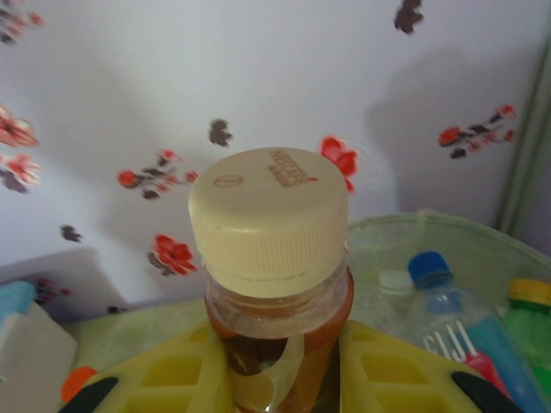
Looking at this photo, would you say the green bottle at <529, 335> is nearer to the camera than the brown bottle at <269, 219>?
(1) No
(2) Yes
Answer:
(1)
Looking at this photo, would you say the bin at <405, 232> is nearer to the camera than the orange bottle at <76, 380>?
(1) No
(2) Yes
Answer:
(2)
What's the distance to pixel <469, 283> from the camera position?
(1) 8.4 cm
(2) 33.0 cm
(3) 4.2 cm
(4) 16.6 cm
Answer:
(2)
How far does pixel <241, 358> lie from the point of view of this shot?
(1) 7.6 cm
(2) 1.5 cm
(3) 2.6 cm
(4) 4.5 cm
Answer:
(1)
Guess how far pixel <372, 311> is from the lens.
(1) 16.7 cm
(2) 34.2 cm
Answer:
(2)
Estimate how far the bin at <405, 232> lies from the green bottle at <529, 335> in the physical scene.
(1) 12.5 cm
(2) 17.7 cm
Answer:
(1)
